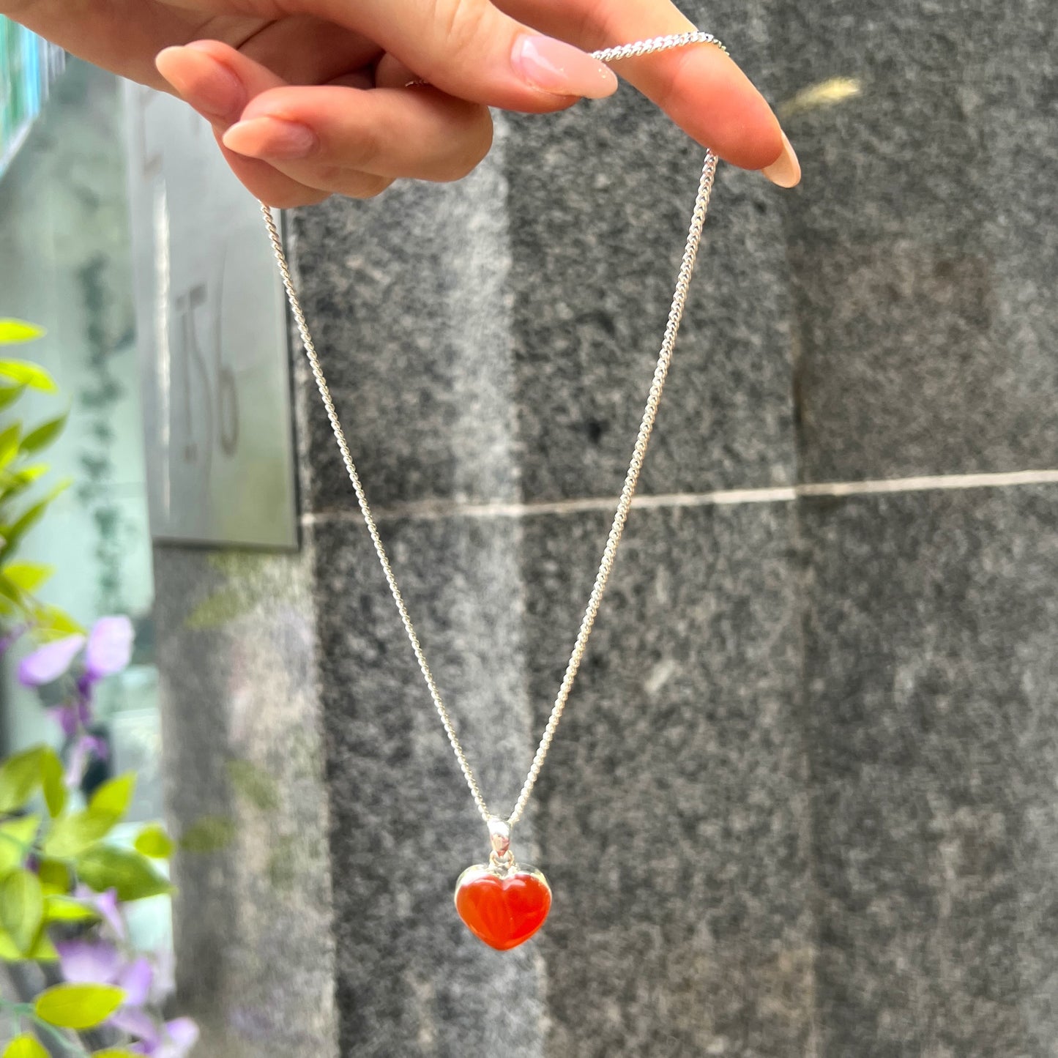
How long is the heart pendant located at [503, 895] at its longest point (inches)? Use a full sentence.
End to end, the heart pendant located at [503, 895] spans about 1.0 in.
The heart pendant located at [503, 895] — how wide is it in reality (inches)? Use a full sentence.
Measured across, the heart pendant located at [503, 895] comes to 0.7 in.
How distant is the necklace located at [509, 881] from the heart pendant located at [503, 895] (inches)? Use a full sentence.
The straight-line distance between the heart pendant located at [503, 895] and the necklace located at [509, 881] is 0.1 in.
